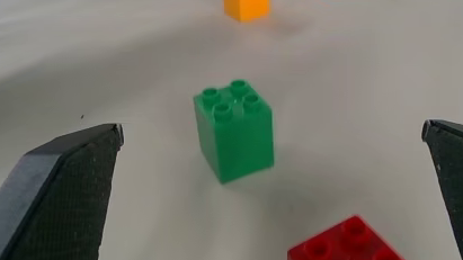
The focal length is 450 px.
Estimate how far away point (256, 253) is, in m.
0.188
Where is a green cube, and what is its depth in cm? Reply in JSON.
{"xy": [233, 117], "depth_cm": 20.5}
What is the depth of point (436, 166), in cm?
10.1
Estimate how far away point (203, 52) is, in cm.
34.4
